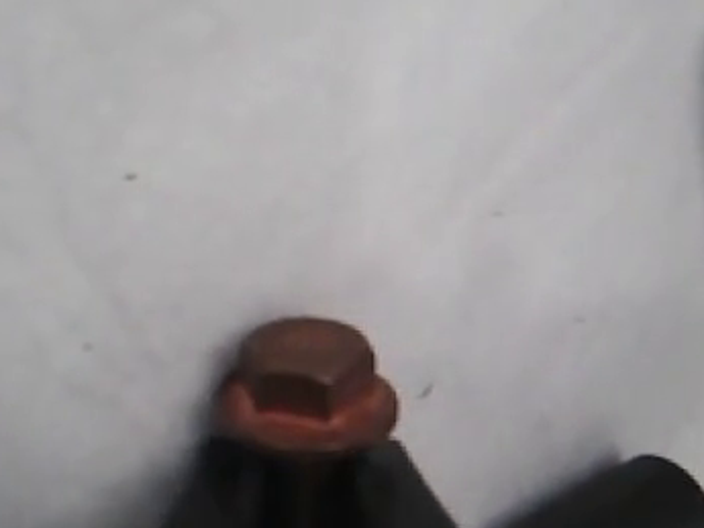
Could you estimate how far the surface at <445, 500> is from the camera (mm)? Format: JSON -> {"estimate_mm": 130}
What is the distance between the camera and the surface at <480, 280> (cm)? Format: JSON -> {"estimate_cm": 12.4}
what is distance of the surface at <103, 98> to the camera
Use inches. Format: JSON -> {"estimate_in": 3.6}
